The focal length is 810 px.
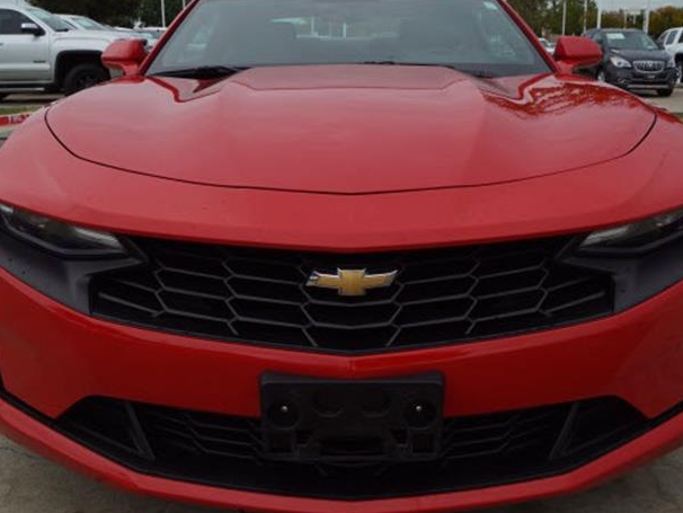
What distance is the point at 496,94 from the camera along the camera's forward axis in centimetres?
219

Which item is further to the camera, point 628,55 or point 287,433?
point 628,55

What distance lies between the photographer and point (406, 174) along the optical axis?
162cm

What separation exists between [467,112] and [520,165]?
1.09 ft

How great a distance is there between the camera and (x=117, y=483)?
5.33 ft

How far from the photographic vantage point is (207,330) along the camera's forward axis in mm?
1544

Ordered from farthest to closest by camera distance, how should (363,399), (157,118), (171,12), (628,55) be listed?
(171,12) → (628,55) → (157,118) → (363,399)

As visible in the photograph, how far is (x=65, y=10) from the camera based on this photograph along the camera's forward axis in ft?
144

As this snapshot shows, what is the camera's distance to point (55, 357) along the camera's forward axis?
5.28 ft

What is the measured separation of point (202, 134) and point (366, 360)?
677 millimetres

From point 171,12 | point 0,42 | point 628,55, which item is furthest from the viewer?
point 171,12

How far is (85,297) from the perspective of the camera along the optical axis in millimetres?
1588

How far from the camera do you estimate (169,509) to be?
194 cm

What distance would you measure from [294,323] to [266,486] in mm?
327

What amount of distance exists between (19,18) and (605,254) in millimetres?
13944

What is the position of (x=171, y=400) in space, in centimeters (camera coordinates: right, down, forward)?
(-32, 27, 155)

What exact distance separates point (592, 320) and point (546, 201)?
24 cm

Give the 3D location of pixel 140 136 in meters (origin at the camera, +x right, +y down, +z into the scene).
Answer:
(-0.46, -0.27, 1.84)

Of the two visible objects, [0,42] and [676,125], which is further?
[0,42]

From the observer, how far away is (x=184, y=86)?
2404 mm

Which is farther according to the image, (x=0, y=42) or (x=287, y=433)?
(x=0, y=42)

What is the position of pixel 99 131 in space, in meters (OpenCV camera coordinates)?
(-0.56, -0.29, 1.90)

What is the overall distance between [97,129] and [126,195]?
1.29 feet
